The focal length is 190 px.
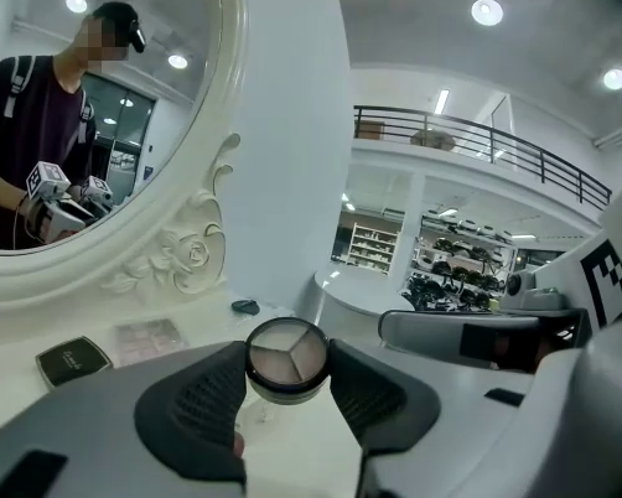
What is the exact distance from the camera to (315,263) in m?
1.212

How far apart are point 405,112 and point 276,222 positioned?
14.095ft

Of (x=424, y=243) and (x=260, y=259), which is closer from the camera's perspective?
(x=260, y=259)

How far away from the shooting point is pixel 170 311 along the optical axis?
9.53 inches

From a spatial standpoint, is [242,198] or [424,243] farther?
[424,243]

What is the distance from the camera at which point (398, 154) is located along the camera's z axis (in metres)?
3.061

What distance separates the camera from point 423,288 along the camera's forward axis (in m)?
3.227

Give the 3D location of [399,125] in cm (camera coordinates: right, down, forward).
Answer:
(183.4, -246.5, 328.7)

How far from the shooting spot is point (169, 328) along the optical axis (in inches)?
7.82

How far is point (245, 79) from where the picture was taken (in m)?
0.285

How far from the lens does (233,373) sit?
0.074 metres

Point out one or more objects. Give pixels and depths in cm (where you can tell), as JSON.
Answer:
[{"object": "black square compact", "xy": [74, 362]}, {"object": "small round compact", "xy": [286, 357], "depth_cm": 9.3}, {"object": "pink eyeshadow palette", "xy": [151, 336], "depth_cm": 17.1}]

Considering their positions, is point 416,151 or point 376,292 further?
point 416,151

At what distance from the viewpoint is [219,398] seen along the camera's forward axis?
6.2 centimetres

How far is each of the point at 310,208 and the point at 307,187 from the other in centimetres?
11.4

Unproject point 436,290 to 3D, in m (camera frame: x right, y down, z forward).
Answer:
(2.259, 0.726, 3.059)

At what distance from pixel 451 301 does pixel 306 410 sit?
11.901 feet

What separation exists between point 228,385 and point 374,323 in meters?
0.879
